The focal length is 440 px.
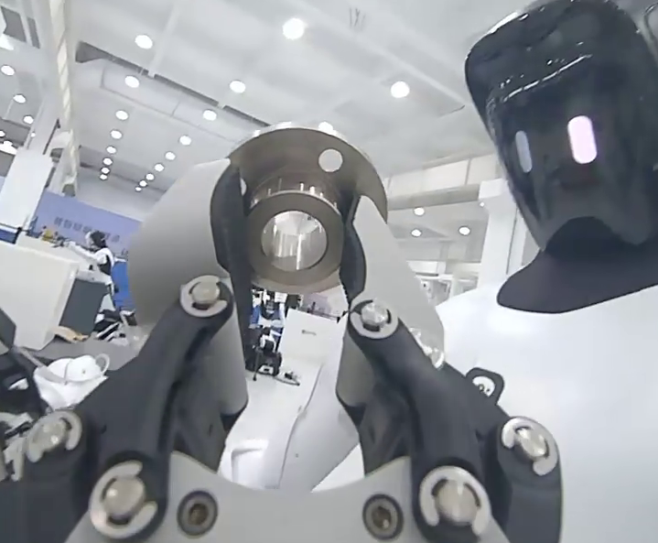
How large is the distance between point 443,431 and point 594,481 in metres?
0.248

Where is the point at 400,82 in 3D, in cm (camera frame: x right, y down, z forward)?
(106.6, -275.7, 622.8)

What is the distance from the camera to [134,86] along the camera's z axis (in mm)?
7299

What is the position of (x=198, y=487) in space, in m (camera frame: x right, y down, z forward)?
(-0.019, 0.031, 0.066)

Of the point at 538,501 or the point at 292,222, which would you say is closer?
the point at 538,501

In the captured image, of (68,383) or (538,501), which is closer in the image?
(538,501)

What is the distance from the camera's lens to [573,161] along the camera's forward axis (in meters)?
0.367

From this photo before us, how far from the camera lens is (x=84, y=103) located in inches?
284.55

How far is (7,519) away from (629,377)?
1.337 meters

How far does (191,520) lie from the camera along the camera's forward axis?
0.213 feet

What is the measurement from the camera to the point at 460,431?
0.075 m

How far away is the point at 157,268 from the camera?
0.098 metres

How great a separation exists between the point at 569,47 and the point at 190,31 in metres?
6.919

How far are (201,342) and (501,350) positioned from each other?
29.5cm

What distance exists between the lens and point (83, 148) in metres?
7.475

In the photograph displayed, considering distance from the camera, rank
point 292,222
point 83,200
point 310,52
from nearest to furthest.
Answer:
point 292,222 < point 310,52 < point 83,200

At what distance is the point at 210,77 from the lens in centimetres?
692.1

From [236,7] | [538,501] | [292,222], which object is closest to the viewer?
[538,501]

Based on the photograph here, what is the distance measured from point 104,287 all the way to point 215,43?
14.164 feet

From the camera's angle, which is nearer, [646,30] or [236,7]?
[646,30]

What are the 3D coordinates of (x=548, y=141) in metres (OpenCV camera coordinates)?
(0.187, -0.110, 0.374)

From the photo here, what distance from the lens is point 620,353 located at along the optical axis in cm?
30.1

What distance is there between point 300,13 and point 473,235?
4.772 meters
